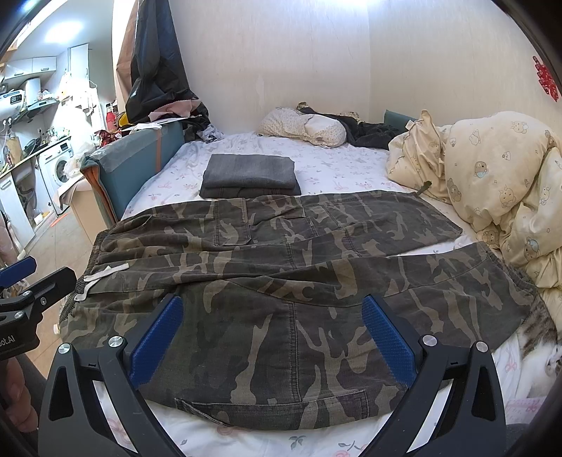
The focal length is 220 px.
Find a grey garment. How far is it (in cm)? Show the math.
Position in the image: (227, 170)
Edge pixels: (205, 170), (294, 172)
Apparent size = √((294 - 205)² + (172 - 170)²) = 89 px
Physical size ≈ 25.6 cm
Distance = focal length × physical size / apparent size = 220 × 25.6 / 89 = 63.3 cm
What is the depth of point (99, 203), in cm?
46.2
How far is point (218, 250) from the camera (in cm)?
41.1
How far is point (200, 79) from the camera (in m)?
1.19
